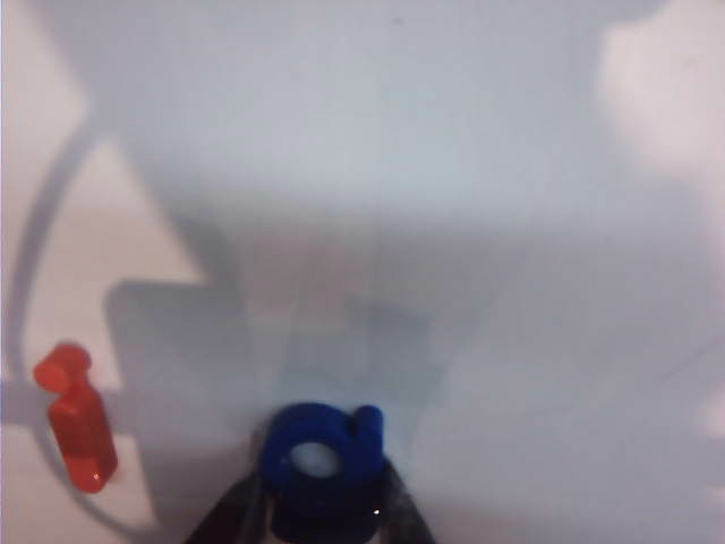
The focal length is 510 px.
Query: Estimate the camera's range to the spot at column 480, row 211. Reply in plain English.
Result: It's roughly 76 mm from the lens.
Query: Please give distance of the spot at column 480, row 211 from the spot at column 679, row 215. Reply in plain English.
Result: Around 28 mm, point to point.
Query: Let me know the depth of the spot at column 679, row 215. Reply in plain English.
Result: The spot at column 679, row 215 sits about 73 mm away.
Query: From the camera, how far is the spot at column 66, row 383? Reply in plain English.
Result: 92 mm from the camera.
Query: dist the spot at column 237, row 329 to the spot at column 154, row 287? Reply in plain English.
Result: My estimate is 15 mm.
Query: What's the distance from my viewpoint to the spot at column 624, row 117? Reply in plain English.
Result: It's about 69 mm away.
